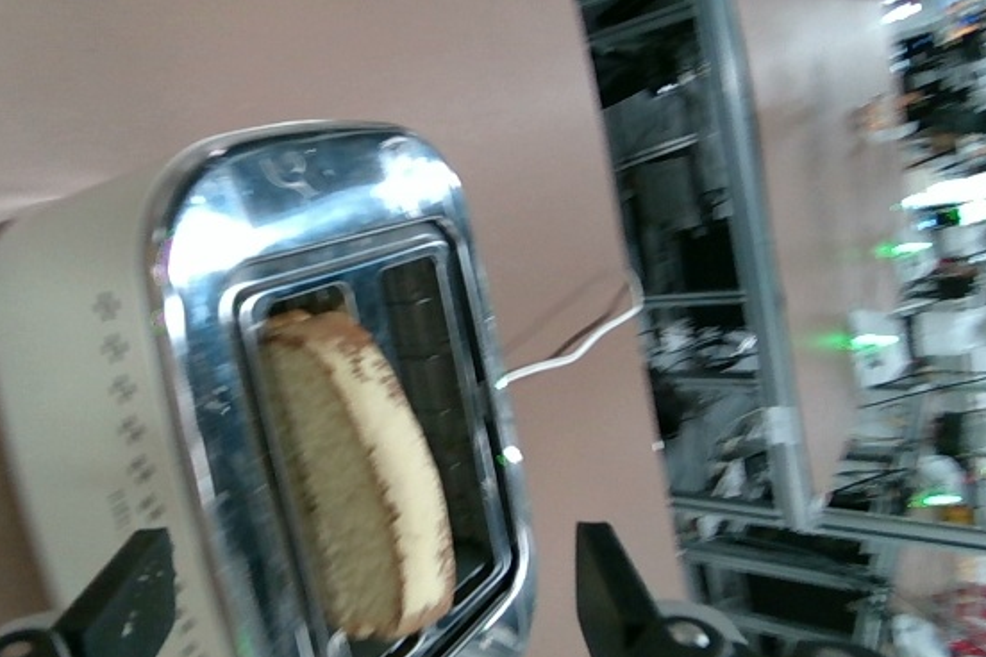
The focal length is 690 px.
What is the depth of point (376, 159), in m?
0.254
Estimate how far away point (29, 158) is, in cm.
33.3
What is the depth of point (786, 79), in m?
1.474
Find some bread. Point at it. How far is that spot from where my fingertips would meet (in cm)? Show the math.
Where the fingertips would meet: at (376, 538), depth ≈ 16.4 cm
Bread: at (359, 463), depth ≈ 20.1 cm
Forward = object depth - fingertip depth = 20.1 - 16.4 = 3.7 cm
Right of the fingertips ≈ -0.7 cm
Down from the fingertips ≈ -0.8 cm
Total distance = √(forward² + right² + down²) = √(3.7² + (-0.7)² + (-0.8)²) = 3.8 cm
